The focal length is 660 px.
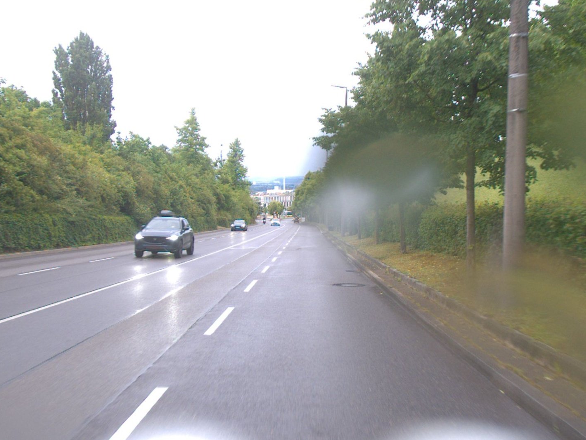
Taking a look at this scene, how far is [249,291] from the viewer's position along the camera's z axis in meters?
15.3

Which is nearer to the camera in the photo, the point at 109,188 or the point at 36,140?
the point at 36,140

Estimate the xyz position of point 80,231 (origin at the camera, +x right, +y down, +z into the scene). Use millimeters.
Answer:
(-10927, 575, 34397)

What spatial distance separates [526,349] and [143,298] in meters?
8.51

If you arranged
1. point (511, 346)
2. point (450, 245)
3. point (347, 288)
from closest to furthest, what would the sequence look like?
point (511, 346)
point (347, 288)
point (450, 245)

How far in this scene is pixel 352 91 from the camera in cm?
2293

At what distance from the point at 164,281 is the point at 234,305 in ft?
17.7

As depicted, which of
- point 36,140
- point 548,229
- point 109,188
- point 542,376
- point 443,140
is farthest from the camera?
point 109,188

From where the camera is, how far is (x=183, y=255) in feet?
94.1

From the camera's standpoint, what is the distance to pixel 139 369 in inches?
281

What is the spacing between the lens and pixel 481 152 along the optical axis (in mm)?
12159

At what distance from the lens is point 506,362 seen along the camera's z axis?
679 centimetres

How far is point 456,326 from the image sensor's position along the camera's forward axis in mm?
9231

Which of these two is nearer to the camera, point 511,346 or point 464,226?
point 511,346

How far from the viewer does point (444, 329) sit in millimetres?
9195

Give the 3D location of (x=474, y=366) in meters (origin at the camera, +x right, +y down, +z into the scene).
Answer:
(2.02, 1.55, 7.30)

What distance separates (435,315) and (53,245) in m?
23.8

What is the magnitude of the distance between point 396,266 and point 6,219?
1623 cm

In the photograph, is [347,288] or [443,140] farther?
[347,288]

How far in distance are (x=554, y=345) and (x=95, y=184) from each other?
32.6 m

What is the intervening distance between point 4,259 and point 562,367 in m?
22.7

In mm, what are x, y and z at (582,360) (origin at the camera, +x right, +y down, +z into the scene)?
(2610, 1201, 5904)

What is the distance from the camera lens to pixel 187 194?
66.9 metres
